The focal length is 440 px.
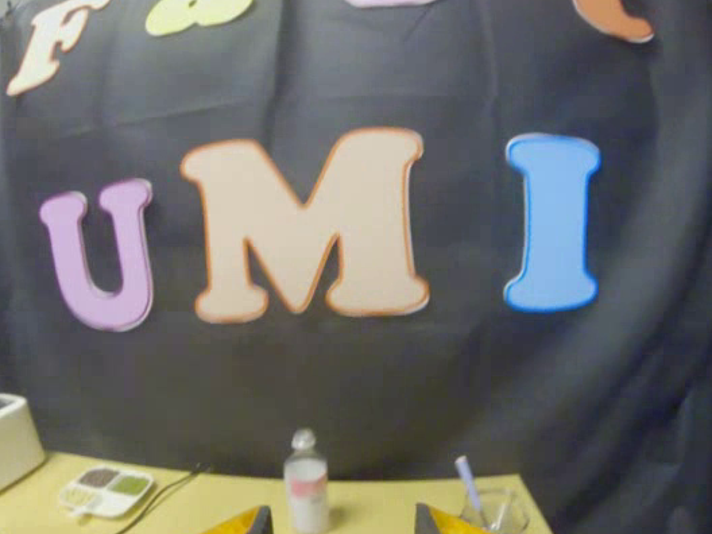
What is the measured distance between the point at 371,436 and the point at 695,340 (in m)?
0.678

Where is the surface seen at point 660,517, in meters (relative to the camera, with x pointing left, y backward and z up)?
(-0.686, -0.620, -0.577)

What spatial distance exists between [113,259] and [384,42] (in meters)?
0.655

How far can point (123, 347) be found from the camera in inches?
28.44

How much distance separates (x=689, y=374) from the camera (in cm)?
64.7

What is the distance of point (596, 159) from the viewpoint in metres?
0.665

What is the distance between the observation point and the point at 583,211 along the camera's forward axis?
67.3cm

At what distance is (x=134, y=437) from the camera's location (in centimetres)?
73.2

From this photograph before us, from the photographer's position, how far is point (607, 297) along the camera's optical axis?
0.679 metres

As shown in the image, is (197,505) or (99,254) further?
(99,254)

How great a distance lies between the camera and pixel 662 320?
64.4 cm

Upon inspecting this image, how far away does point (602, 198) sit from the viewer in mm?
671

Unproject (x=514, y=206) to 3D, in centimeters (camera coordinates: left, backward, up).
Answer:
(-26.2, -68.4, 12.0)

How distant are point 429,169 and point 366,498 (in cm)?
62.5

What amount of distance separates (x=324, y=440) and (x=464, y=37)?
872 millimetres

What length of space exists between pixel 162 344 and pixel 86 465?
354mm

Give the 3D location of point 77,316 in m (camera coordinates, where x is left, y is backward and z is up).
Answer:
(0.546, -0.720, -0.089)

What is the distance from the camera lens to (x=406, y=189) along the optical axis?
0.685 metres

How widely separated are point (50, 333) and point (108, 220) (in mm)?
307

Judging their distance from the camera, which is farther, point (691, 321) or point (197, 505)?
point (691, 321)

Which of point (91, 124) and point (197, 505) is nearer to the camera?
point (197, 505)
